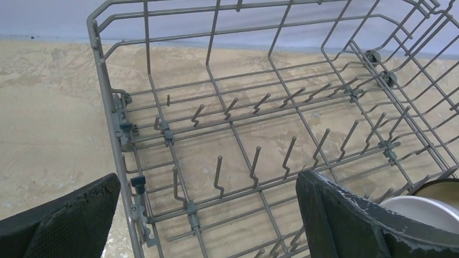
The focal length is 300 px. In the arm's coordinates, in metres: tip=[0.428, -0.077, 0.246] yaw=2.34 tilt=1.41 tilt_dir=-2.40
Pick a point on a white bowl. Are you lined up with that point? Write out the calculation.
White bowl: at (427, 211)
Spot straight below the gripper: (182, 256)
Offset right in the picture ~ 0.230 m
Offset up in the picture ~ 0.028 m
Picture right, in the arm's axes = (cos(yaw), sin(yaw)) = (cos(2.34), sin(2.34)) = (-0.696, 0.718)
Picture up, in the arm's axes = (-sin(yaw), cos(yaw)) = (-0.718, -0.696)
Move = offset right * picture right + offset up * picture up = 0.230 * (-0.696, 0.718) + 0.028 * (-0.718, -0.696) = (-0.180, 0.146) m
Goal = tip + move = (0.428, -0.077) + (-0.180, 0.146) = (0.248, 0.069) m
Length of the move = sqrt((-0.180)**2 + 0.146**2) = 0.232 m
Lined up (within 0.02 m)? 0.232 >= 0.02, so no
